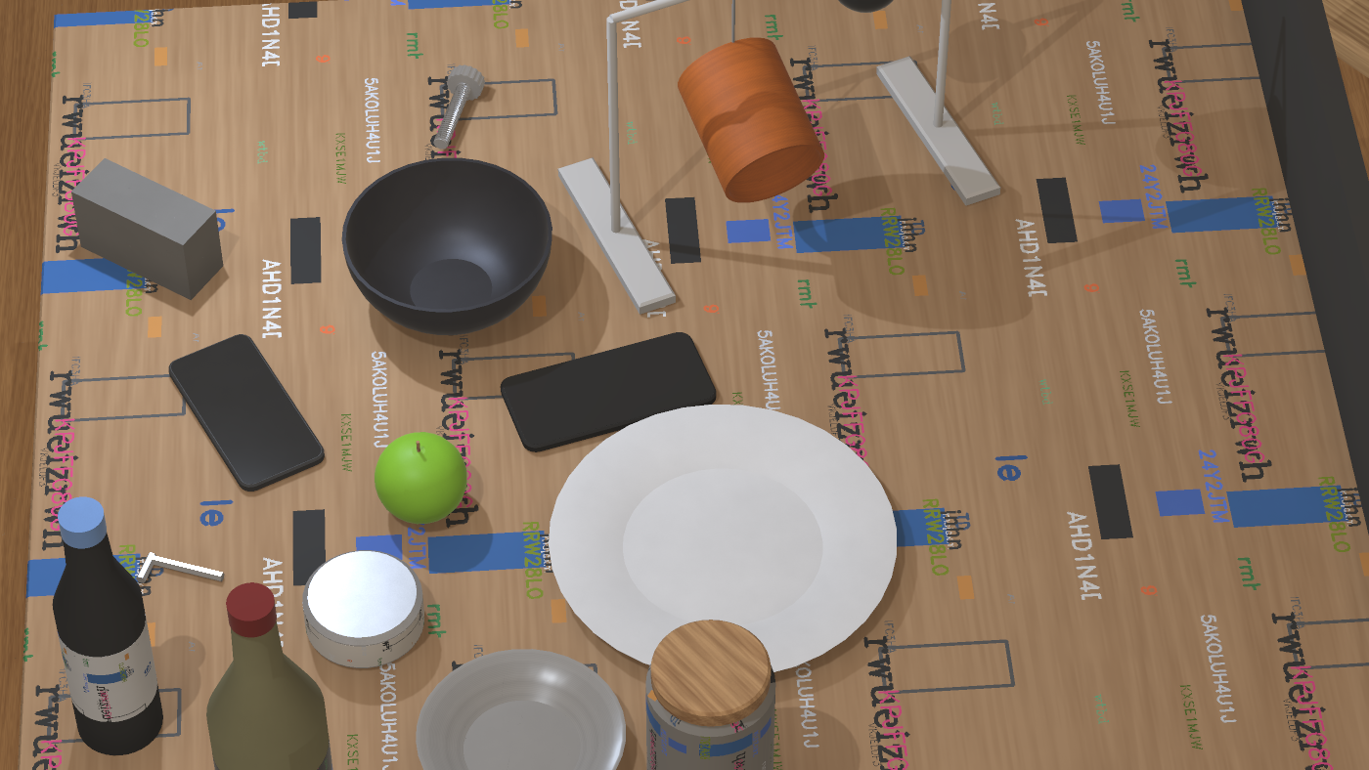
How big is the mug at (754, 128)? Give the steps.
Actual span ≈ 12.5 cm
Edge pixels: (718, 46), (783, 192)
Span in the image = sqrt((783 - 718)^2 + (192 - 46)^2) = 160 px
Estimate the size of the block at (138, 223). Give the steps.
Actual span ≈ 12.7 cm
Edge pixels: (71, 191), (222, 265)
Span in the image = sqrt((222 - 71)^2 + (265 - 191)^2) = 168 px
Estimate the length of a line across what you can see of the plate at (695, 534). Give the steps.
Actual span ≈ 25.1 cm
Edge pixels: (549, 526), (896, 546)
Span in the image = sqrt((896 - 549)^2 + (546 - 526)^2) = 348 px
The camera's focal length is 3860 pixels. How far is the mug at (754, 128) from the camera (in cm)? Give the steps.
Distance = focal length * actual span / span in the image = 3860 * 12.5 / 160 = 301.6 cm
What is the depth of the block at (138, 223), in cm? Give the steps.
Distance = focal length * actual span / span in the image = 3860 * 12.7 / 168 = 291.8 cm
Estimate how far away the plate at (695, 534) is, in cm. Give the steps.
Distance = focal length * actual span / span in the image = 3860 * 25.1 / 348 = 278.4 cm
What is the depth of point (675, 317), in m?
2.944
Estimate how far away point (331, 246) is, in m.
2.991
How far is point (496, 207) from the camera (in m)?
2.972
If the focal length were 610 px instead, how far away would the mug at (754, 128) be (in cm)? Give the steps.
Distance = focal length * actual span / span in the image = 610 * 12.5 / 160 = 47.7 cm
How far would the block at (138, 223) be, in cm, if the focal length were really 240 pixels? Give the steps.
Distance = focal length * actual span / span in the image = 240 * 12.7 / 168 = 18.1 cm
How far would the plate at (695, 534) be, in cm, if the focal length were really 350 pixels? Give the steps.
Distance = focal length * actual span / span in the image = 350 * 25.1 / 348 = 25.2 cm
